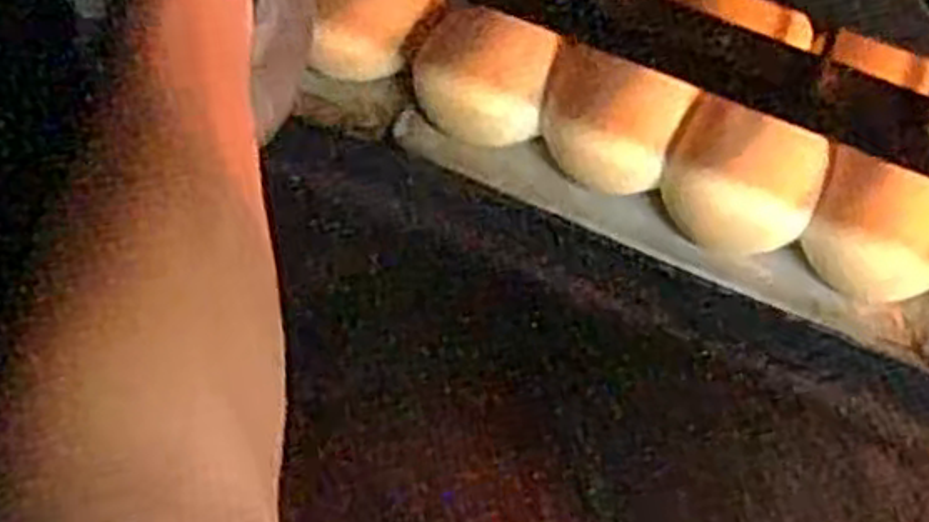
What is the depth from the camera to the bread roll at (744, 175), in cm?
62.3
